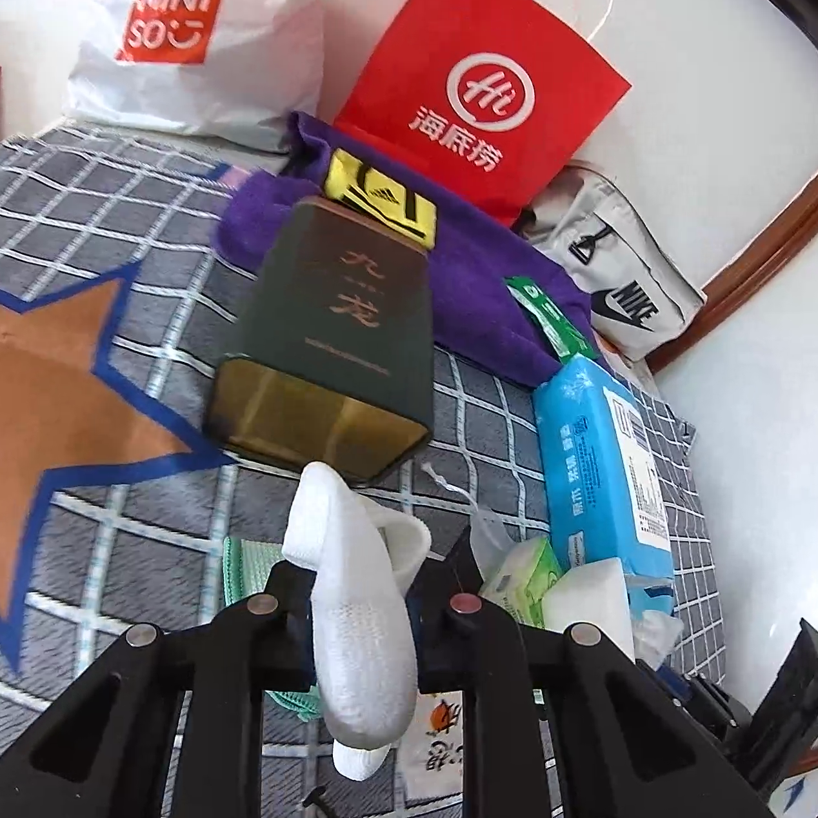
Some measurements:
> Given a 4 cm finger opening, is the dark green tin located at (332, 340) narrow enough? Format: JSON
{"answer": false}
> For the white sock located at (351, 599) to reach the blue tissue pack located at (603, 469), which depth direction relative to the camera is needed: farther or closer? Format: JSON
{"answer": "farther"}
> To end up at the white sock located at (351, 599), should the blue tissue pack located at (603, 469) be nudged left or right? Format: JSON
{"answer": "left"}
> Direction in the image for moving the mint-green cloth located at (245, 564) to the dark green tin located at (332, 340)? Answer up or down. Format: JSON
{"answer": "up"}
